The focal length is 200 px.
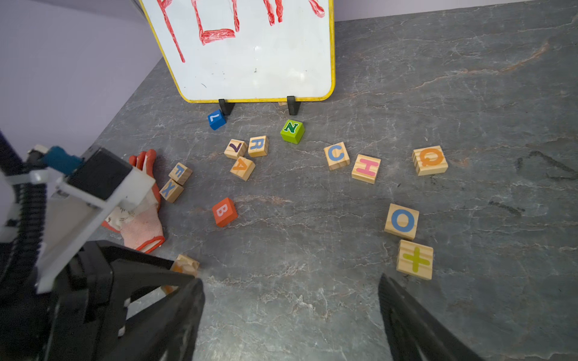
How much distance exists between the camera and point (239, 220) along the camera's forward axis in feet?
0.99

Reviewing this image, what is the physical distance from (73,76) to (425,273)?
791 mm

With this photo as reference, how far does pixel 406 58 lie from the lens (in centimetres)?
34.9

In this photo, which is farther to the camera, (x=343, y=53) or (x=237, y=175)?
(x=343, y=53)

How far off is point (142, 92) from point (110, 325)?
2.054 feet

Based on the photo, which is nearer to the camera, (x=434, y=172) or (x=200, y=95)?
(x=434, y=172)

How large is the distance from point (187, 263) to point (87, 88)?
54.9 cm

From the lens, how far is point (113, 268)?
151 millimetres

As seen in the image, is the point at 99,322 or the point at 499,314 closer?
the point at 99,322

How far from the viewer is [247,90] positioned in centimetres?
37.3

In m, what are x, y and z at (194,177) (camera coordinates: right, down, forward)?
(-0.174, 0.003, 0.370)

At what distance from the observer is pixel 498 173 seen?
0.764 feet

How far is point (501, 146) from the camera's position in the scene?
0.802ft

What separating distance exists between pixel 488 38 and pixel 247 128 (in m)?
0.42

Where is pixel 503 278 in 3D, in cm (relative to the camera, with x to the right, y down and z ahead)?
(20.3, 9.1, 19.3)

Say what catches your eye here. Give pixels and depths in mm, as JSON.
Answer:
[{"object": "block", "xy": [243, 167], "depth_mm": 328}]

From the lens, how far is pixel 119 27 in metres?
0.55

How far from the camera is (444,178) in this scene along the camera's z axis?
0.25m
